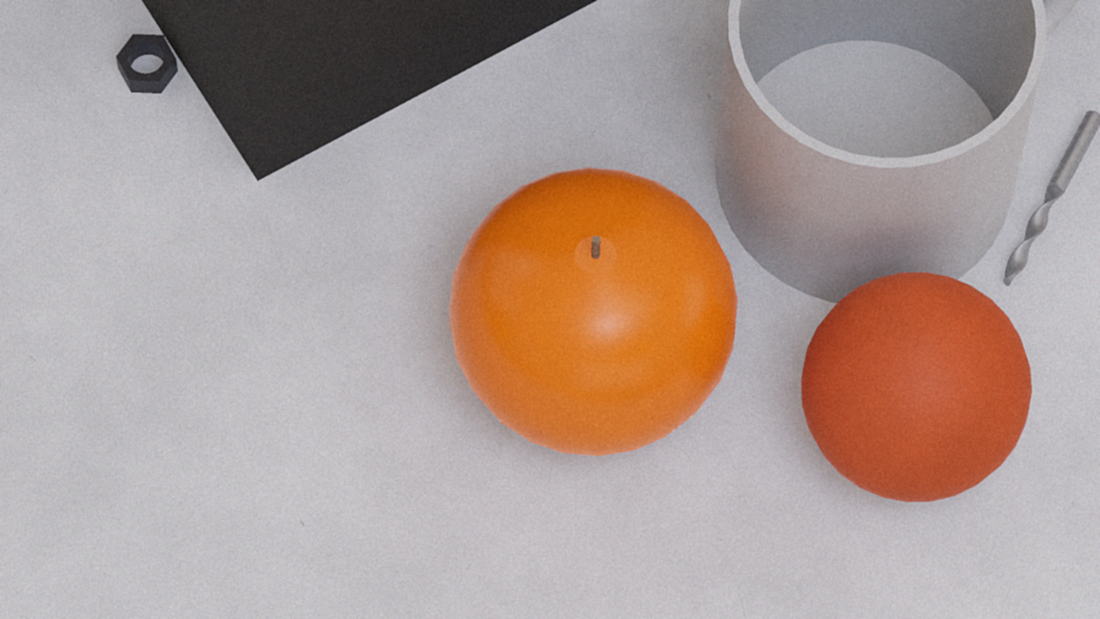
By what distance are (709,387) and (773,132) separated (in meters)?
0.077

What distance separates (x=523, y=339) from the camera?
1.293m

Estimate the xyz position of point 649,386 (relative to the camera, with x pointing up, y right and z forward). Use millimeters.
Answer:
(-22, 28, 1296)

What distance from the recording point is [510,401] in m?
1.306

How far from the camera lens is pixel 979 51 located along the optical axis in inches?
54.16

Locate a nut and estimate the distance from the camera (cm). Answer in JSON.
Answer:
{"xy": [143, 48], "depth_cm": 140.1}

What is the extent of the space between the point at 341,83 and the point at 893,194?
0.573ft

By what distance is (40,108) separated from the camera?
1397 millimetres

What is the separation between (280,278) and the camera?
1.374m

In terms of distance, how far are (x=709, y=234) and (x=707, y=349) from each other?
36 mm

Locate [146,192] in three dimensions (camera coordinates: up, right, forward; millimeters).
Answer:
(36, -122, 1386)

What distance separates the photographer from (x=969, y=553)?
1.339 m

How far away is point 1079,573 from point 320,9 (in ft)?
0.904

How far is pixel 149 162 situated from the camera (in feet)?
4.560

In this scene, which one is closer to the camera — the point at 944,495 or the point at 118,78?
the point at 944,495

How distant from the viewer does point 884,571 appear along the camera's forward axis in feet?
4.385
